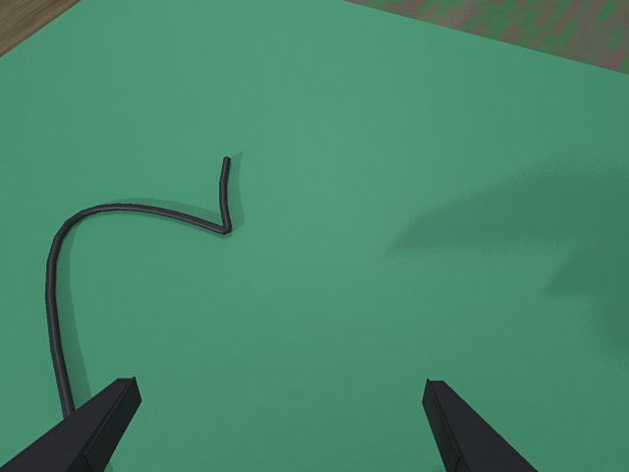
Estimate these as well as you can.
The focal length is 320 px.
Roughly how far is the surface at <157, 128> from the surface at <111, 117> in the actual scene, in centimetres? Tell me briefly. Roughly 5.2 cm in a straight line.
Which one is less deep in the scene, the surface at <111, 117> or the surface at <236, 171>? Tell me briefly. The surface at <236, 171>.
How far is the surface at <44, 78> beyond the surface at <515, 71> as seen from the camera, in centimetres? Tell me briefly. The surface at <44, 78> is farther by 9.4 cm.
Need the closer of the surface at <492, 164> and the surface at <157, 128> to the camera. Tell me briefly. The surface at <492, 164> is in front.
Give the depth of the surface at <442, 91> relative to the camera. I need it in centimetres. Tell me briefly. Estimated at 22.8 cm.
